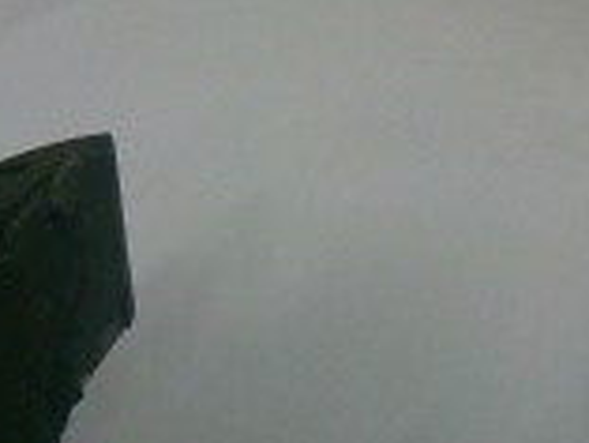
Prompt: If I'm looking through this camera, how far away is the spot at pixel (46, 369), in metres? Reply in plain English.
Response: The z-distance from the camera to the spot at pixel (46, 369) is 0.081 m.

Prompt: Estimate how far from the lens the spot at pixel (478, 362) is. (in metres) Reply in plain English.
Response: The picture puts the spot at pixel (478, 362) at a depth of 0.153 m.

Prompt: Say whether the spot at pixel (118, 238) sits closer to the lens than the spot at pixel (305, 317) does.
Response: yes

